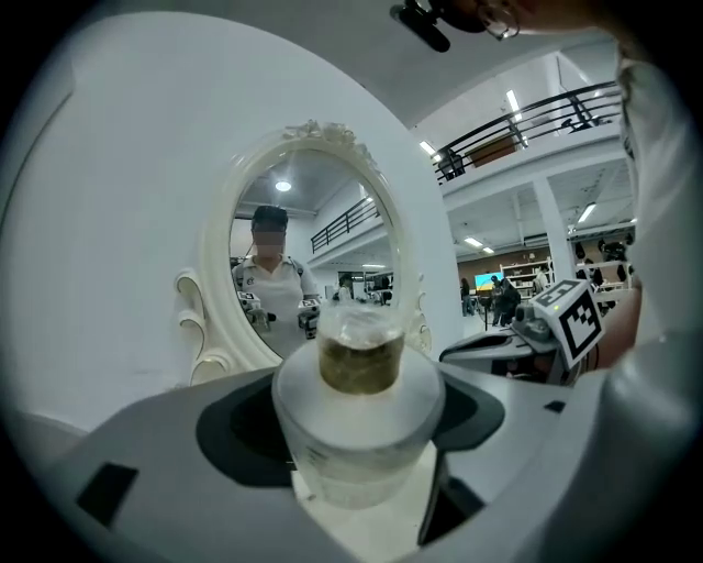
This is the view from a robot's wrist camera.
In this image, the depth of the point at (216, 327) is roughly 20.2cm.
Between the point at (489, 216) and the point at (465, 152), the one closer to the camera is the point at (465, 152).
Measured from the camera, the point at (408, 209) is 56.7cm away.
